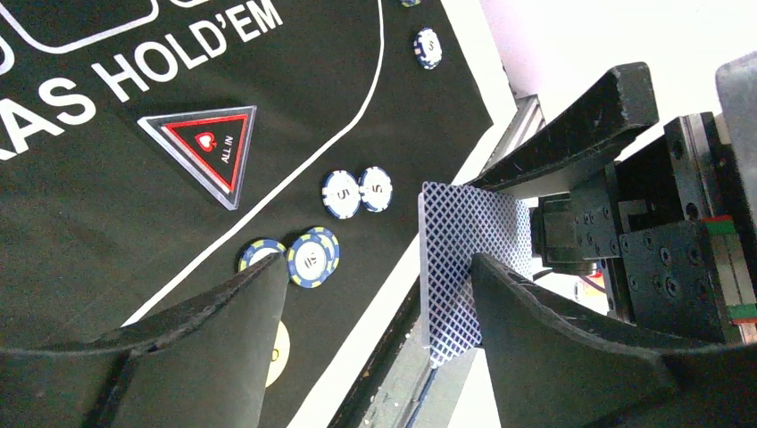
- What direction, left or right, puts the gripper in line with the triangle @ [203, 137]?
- Easy: left.
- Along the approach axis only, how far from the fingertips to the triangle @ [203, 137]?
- 10.2 centimeters along the approach axis.
